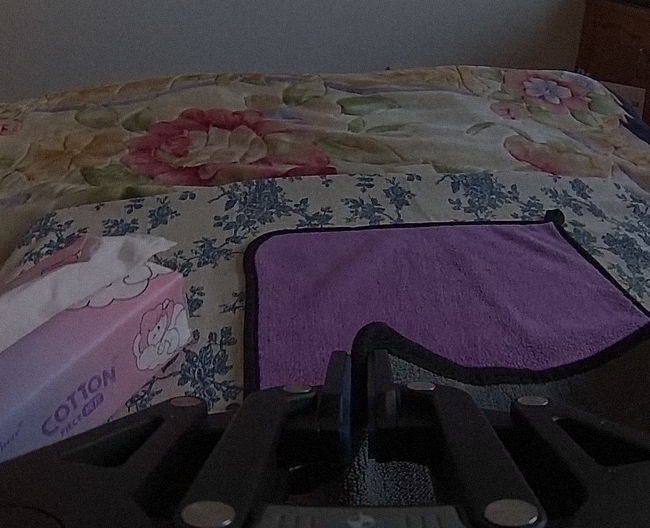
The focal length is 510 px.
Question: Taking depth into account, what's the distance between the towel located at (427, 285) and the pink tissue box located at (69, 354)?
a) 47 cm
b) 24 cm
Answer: b)

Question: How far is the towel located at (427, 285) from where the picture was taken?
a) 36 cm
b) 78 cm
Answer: a)

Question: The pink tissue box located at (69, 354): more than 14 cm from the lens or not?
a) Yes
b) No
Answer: a)

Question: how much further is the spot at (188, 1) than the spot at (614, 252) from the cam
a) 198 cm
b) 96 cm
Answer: b)

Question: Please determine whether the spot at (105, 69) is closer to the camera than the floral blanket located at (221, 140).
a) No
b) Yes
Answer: a)

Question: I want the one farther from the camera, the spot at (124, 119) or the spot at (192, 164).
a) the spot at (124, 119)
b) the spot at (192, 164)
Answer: a)

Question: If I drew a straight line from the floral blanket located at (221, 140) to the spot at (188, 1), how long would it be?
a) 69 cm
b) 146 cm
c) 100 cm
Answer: c)

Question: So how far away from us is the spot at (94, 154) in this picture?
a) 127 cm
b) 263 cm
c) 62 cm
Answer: c)

